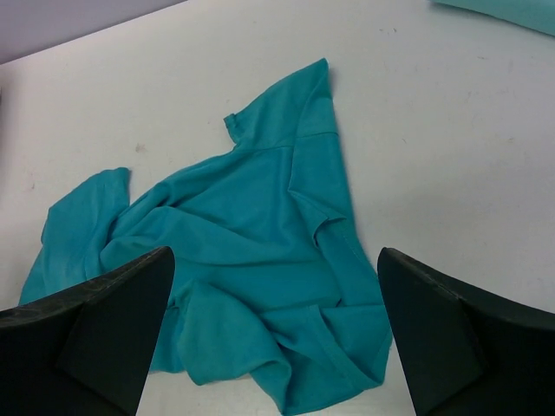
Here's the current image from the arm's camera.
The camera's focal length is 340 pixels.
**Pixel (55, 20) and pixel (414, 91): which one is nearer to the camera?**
Pixel (414, 91).

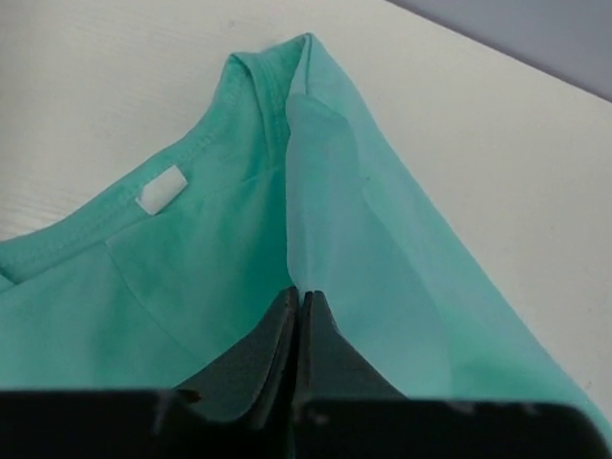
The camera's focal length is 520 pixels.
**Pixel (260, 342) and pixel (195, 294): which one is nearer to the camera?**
Pixel (260, 342).

